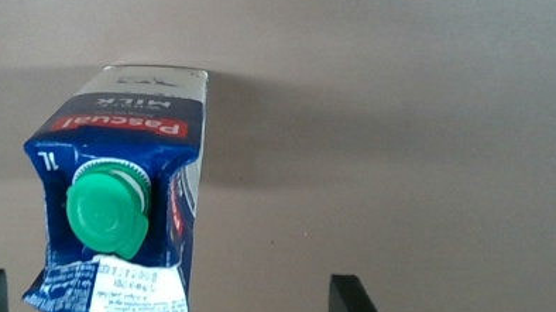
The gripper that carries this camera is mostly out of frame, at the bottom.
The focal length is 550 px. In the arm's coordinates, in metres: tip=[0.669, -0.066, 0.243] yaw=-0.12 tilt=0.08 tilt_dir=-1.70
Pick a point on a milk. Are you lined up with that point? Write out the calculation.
Milk: pixel (119, 198)
Spot straight below the gripper: (176, 238)
Error right in the picture ≈ -0.020 m
Error up in the picture ≈ 0.019 m
Picture right, in the arm's axes = (cos(yaw), sin(yaw)) = (cos(-0.12), sin(-0.12)) = (0.993, -0.120)
Picture up, in the arm's axes = (-sin(yaw), cos(yaw)) = (0.120, 0.993)
Move = error right × picture right + error up × picture up = -0.020 × (0.993, -0.120) + 0.019 × (0.120, 0.993) = (-0.018, 0.021) m
New position = tip + move = (0.669, -0.066) + (-0.018, 0.021) = (0.651, -0.045) m
Distance to move = √((-0.018)² + 0.021²) = 0.028 m
Lined up (within 0.02 m)? 0.028 ≥ 0.02, so no
